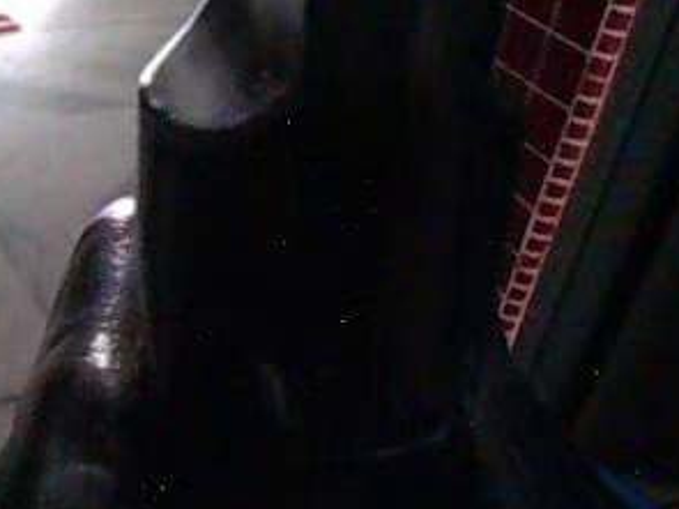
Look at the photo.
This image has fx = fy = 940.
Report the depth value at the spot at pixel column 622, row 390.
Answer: 40.6 in
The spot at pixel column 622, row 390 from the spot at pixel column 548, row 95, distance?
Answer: 13.9 in
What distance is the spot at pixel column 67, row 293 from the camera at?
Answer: 3.3 in
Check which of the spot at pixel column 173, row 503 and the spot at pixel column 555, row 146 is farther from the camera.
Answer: The spot at pixel column 555, row 146
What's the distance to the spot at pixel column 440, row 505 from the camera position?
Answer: 2.6 in
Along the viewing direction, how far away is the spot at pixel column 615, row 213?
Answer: 36.2 in
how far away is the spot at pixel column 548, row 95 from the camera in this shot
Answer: 33.5 in
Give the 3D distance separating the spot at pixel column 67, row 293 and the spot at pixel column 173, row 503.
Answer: 1.0 in
